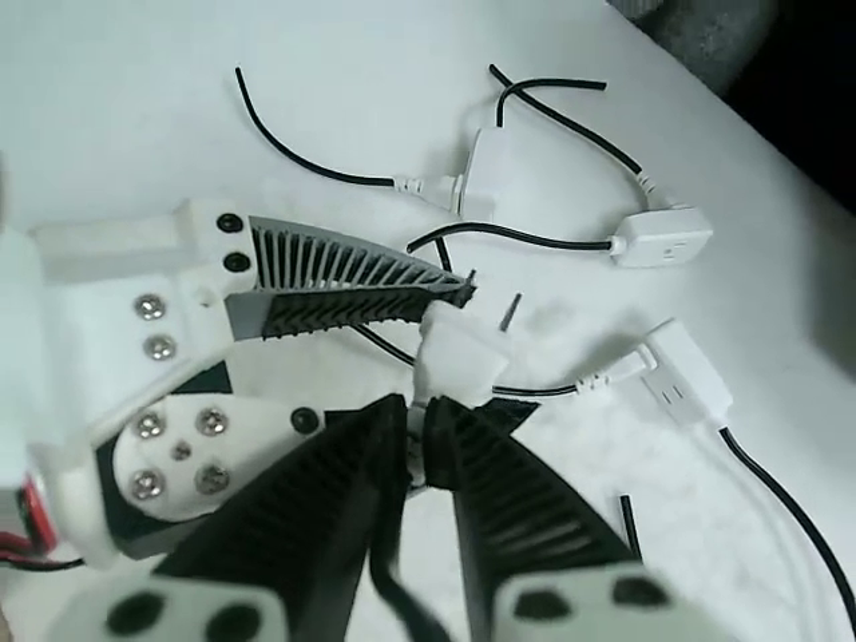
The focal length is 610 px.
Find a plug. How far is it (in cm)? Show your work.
Position in the image: (664, 237)
Edge pixels: (613, 244), (711, 231)
Apparent span = √((711 − 613)² + (244 − 231)²) = 99 px
True span ≈ 5.2 cm
Distance from the camera = focal length × true span / apparent span = 610 × 5.2 / 99 = 32.0 cm
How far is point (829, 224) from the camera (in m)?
0.384
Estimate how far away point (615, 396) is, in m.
0.304
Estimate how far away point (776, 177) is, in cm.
39.5
